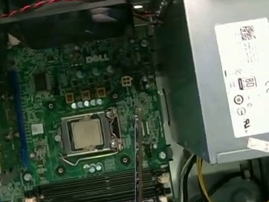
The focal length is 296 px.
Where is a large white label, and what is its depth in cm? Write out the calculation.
Pixel: (255, 75)
Edges: (244, 20), (265, 133)
Apparent span = √((265 - 244)² + (133 - 20)²) = 115 px
Actual span ≈ 7.8 cm
Distance from the camera = focal length · actual span / apparent span = 296 · 7.8 / 115 = 20.1 cm
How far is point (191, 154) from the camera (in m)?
0.348
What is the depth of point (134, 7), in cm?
30.3
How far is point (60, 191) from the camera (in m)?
0.332
